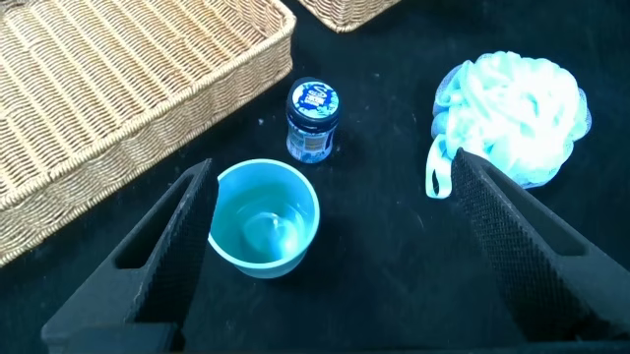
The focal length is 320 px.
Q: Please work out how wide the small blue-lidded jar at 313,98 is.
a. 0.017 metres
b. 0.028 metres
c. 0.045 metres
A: c
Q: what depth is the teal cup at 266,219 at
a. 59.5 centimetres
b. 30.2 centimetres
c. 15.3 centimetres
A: b
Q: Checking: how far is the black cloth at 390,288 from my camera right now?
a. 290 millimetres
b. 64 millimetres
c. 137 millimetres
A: a
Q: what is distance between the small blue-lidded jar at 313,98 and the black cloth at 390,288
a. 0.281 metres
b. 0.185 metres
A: b
